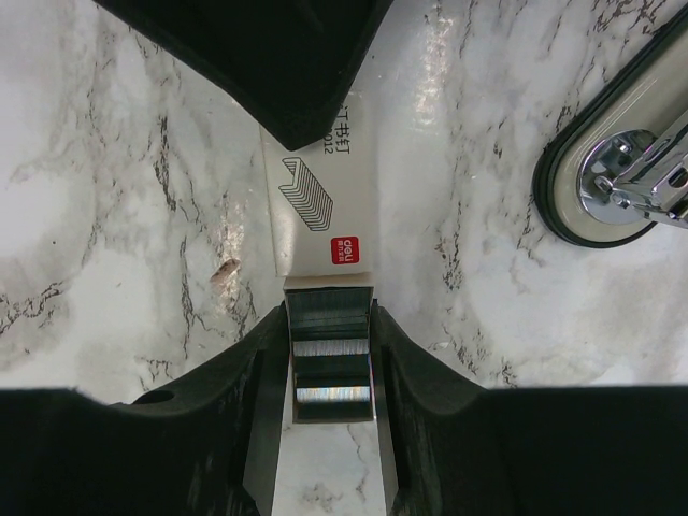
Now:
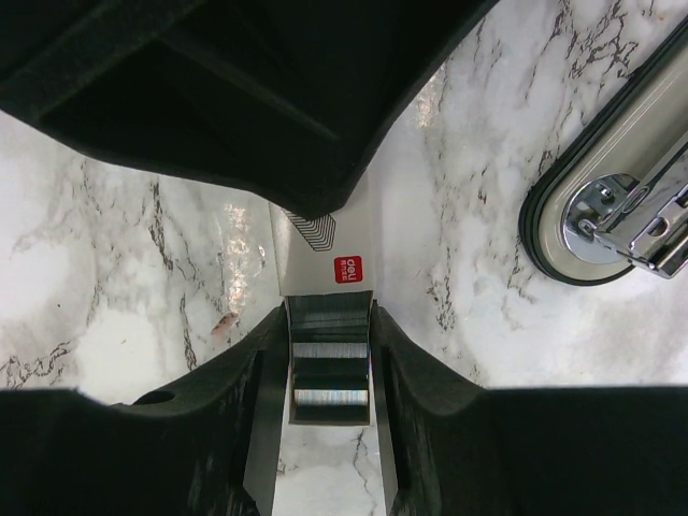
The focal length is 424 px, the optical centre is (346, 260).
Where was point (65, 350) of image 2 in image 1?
[57, 291]
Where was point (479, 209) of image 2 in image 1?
[494, 163]
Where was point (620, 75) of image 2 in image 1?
[646, 32]
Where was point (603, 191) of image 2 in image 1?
[622, 148]
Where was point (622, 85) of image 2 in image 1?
[647, 42]
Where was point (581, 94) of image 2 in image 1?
[604, 49]
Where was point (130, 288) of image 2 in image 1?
[130, 228]
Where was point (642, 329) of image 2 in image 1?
[649, 300]
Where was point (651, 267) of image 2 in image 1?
[672, 216]
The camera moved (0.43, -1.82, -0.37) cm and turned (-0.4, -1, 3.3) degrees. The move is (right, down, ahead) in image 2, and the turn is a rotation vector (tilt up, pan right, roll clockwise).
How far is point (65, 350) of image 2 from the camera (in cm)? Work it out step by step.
In image 1: (57, 291)
Lens distortion: small
Without the rotation = (57, 291) rotated by (0.4, 1, -3.3) degrees = (70, 304)
Disparity in y = 304 - 350 = -46 px
Pixels from centre = 304 - 260 = 44 px
Depth = (focal length * move down - pixels from centre * move ahead) / disparity = (424 * (-1.82) - 44 * (-0.37)) / (-46) = (-771.68 - (-16.28)) / (-46) = -755.4 / (-46) = 16.4 cm
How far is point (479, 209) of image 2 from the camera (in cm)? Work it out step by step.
In image 1: (494, 163)
Lens distortion: small
Without the rotation = (494, 163) rotated by (0.4, 1, -3.3) degrees = (497, 151)
Disparity in y = 151 - 209 = -58 px
Pixels from centre = 151 - 260 = -109 px
Depth = (focal length * move down - pixels from centre * move ahead) / disparity = (424 * (-1.82) - (-109) * (-0.37)) / (-58) = (-771.68 - 40.33) / (-58) = -812.01 / (-58) = 14.0 cm
